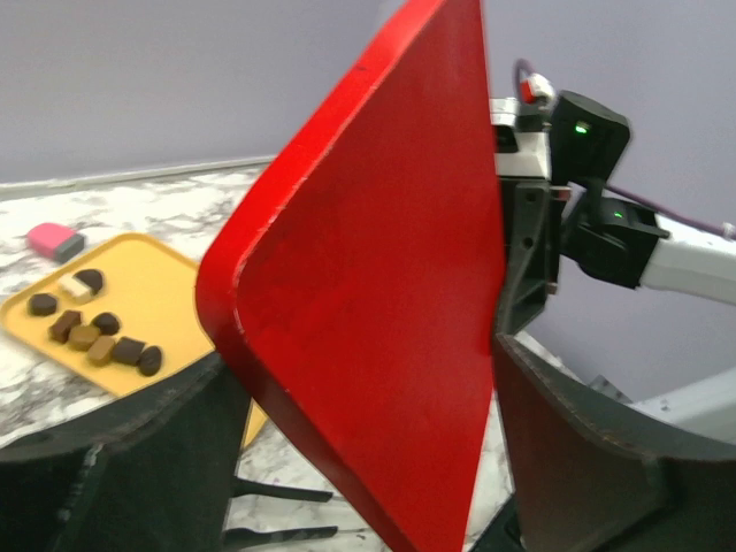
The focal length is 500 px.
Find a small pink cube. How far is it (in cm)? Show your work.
Location: (55, 242)
Opposite edges: (47, 258), (63, 225)
Apparent span = √((63 − 47)² + (258 − 225)²) = 37 px
True span ≈ 4.6 cm
Depth = focal length × true span / apparent span = 500 × 4.6 / 37 = 62.2 cm
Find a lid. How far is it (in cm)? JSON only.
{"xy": [389, 230], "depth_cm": 17.5}
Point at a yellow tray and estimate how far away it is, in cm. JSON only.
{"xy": [153, 293], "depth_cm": 63.1}
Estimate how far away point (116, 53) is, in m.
0.665
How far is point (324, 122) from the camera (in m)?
0.141
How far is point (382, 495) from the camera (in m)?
0.191
